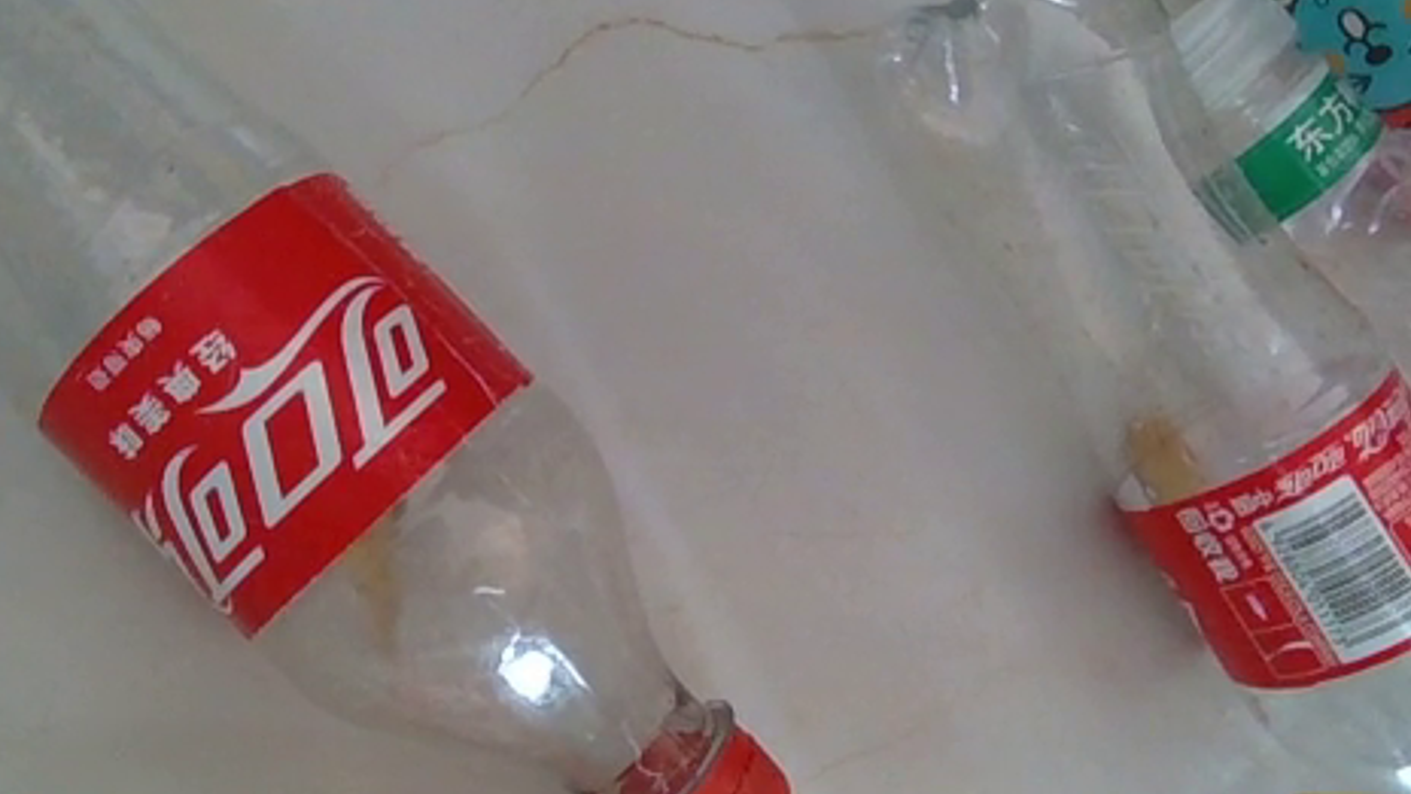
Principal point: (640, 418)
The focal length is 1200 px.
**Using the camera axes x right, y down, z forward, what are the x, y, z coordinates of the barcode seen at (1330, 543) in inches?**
(5.3, 1.0, 9.1)

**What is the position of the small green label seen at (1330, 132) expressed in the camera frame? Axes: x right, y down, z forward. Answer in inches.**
(6.1, -2.5, 10.5)

